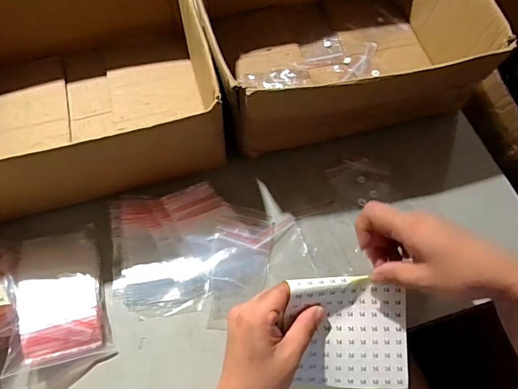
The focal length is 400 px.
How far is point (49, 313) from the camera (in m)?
0.39
